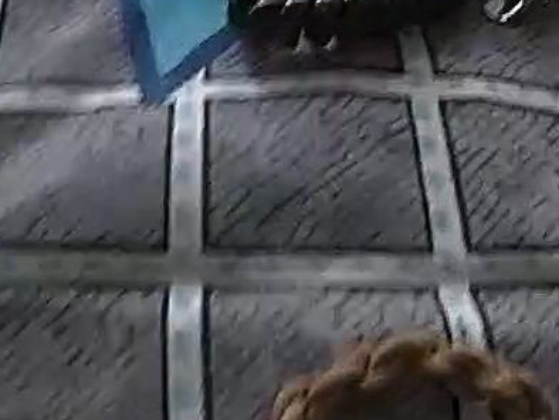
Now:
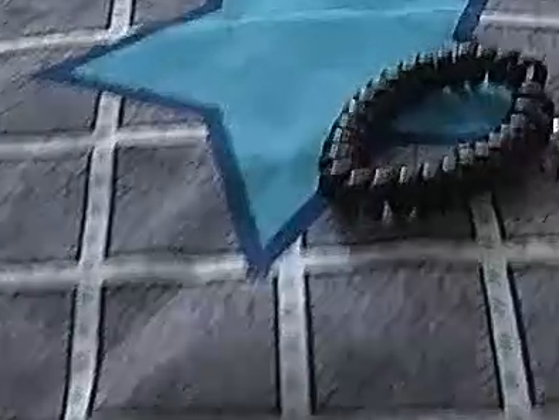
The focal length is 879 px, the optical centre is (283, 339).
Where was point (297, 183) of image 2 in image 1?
[203, 16]
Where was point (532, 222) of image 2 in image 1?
[468, 60]
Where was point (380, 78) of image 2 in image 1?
out of view
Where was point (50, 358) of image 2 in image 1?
out of view
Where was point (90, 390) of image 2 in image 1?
out of view
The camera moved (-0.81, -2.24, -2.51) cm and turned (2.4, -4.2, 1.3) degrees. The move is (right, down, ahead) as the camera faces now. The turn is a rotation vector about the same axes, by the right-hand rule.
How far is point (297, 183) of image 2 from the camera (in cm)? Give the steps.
In image 1: (203, 16)
Lens distortion: too large to triangulate
Depth ≈ 19.5 cm
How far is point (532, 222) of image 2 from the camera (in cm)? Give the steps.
In image 1: (468, 60)
Lens distortion: too large to triangulate
Depth ≈ 18.7 cm
